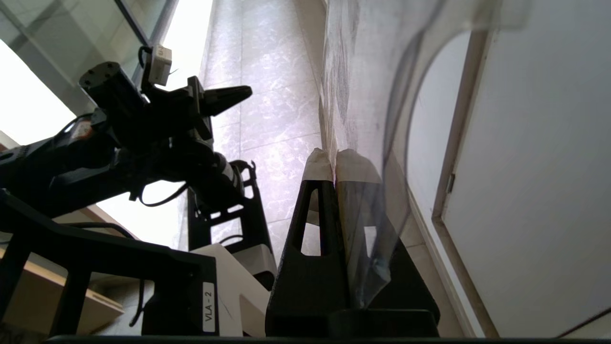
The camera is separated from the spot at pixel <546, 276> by 24.7 inches.
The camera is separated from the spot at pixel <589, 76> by 17.2 inches.
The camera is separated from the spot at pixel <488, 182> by 30.3 inches.
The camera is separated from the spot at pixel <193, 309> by 8.3 inches.
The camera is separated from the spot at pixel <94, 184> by 15.8 inches.
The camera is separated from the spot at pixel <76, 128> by 15.4 inches.
